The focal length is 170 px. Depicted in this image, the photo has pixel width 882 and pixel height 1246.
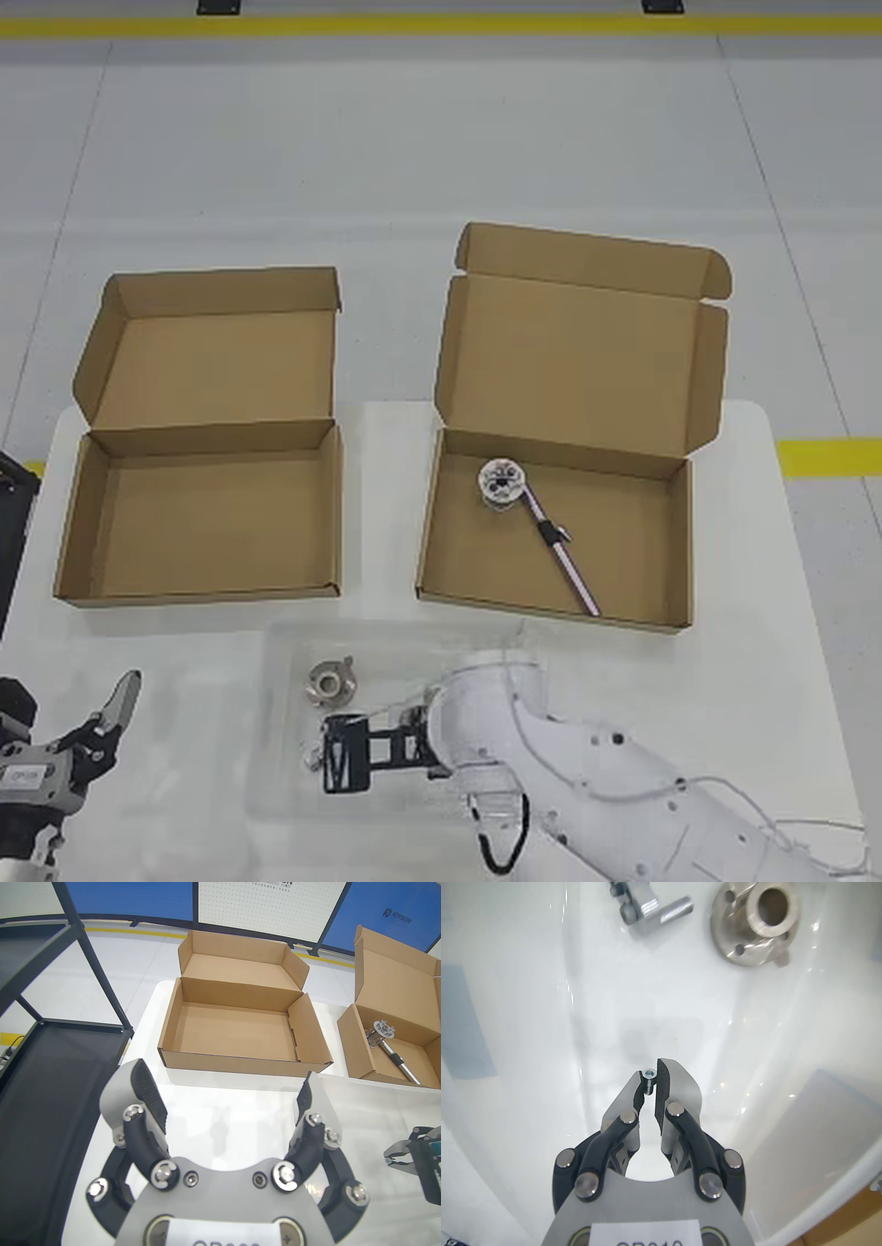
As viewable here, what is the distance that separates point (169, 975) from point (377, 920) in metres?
2.280

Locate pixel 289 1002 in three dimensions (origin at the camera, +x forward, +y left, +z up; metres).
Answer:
(0.431, -0.189, 0.168)

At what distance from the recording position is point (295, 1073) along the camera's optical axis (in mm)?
345

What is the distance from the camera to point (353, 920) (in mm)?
1577

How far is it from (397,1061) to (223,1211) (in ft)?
1.938

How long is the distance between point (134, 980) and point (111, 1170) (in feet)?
5.326

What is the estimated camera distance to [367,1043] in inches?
13.64

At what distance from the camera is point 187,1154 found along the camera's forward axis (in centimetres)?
26.3

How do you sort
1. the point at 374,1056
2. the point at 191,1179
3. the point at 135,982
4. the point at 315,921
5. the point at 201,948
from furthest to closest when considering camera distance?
the point at 315,921
the point at 135,982
the point at 201,948
the point at 374,1056
the point at 191,1179

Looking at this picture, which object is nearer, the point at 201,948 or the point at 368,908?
the point at 201,948

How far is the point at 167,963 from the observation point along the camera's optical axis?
4.906ft

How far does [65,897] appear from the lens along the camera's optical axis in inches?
11.49

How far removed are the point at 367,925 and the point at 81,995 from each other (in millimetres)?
2886

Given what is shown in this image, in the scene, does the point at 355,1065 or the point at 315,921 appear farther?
the point at 315,921

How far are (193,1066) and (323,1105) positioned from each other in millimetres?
262

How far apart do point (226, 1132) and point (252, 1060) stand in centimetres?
13.7

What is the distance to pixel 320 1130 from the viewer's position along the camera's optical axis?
0.246ft

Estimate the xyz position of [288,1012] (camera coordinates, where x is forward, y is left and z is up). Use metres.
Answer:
(0.461, -0.195, 0.150)

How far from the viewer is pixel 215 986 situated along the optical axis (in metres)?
0.395

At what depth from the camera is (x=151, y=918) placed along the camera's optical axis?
5.367 feet

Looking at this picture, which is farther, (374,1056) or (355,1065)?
(374,1056)

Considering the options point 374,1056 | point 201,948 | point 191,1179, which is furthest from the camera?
point 201,948

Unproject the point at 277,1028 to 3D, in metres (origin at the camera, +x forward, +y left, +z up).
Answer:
(0.427, -0.153, 0.095)
